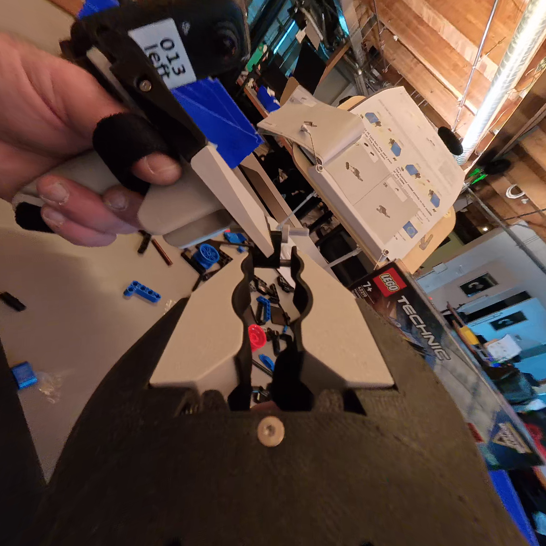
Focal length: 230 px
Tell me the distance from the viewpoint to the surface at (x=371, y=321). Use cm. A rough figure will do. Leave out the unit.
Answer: 8
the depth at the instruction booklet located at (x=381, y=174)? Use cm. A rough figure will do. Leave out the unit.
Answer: 44
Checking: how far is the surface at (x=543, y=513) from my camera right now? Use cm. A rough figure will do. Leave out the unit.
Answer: 144
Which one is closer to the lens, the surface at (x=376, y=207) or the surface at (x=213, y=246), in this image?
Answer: surface at (x=213, y=246)
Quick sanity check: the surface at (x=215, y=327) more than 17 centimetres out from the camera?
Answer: no
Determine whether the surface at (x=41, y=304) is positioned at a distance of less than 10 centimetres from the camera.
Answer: no
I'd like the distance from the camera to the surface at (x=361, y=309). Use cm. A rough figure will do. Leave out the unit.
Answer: 9
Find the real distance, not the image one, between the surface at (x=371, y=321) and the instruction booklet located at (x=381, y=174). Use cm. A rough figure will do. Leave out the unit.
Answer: 45
